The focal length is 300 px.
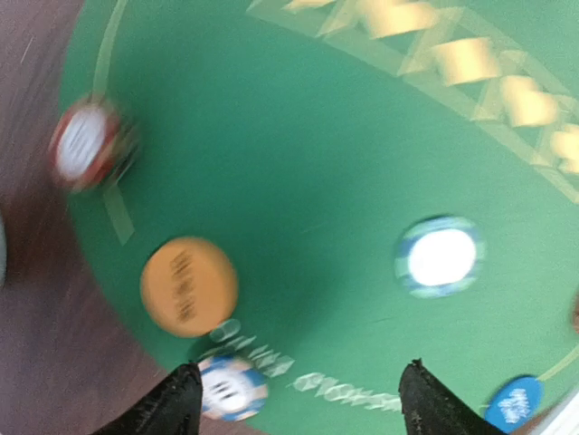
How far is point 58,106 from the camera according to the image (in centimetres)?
14.1

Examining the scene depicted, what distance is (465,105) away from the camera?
0.430 ft

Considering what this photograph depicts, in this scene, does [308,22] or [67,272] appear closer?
[308,22]

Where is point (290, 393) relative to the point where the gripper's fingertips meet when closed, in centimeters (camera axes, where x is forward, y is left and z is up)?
(5.7, 0.5, -3.9)

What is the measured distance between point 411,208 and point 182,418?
0.420ft

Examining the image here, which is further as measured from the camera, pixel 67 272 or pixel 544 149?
pixel 67 272

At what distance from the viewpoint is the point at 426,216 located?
0.452 ft

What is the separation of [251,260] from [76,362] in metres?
0.154

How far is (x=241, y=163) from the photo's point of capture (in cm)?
13.9

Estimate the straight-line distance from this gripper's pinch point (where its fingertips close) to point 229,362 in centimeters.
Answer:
5.8

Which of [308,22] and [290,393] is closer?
[308,22]

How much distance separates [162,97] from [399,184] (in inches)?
4.98

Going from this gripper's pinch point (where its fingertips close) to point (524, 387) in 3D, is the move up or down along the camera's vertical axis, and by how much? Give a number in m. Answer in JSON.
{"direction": "down", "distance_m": 0.053}

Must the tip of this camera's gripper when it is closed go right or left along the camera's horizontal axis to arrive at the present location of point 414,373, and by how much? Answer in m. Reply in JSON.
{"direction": "right", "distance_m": 0.035}

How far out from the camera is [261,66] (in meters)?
0.134

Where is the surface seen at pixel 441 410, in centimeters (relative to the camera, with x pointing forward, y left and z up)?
(6.2, -3.6, -4.7)

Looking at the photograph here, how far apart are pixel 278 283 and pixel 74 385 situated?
0.591ft

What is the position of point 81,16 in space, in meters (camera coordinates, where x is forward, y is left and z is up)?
(0.133, 0.143, 0.138)

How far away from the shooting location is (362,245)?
5.53 inches

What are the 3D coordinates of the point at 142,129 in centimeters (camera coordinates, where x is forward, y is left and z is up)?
(13.9, 8.1, 5.0)

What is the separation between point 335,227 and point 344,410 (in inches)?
4.13

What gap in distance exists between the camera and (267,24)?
0.131 metres

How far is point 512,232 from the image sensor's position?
0.137 m

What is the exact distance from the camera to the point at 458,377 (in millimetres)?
146

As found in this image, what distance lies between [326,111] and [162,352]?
0.507ft
